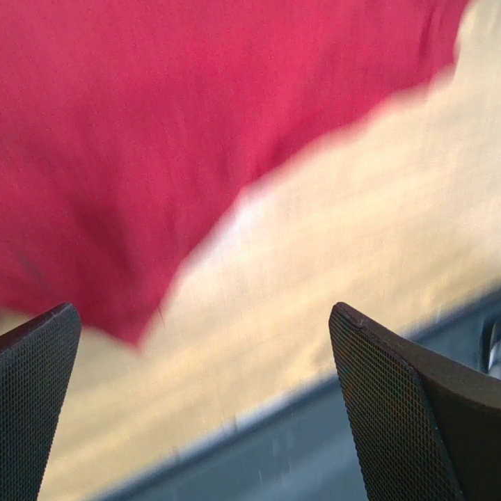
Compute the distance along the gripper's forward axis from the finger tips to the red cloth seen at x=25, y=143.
About 0.056 meters.
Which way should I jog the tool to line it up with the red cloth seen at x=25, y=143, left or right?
Left.
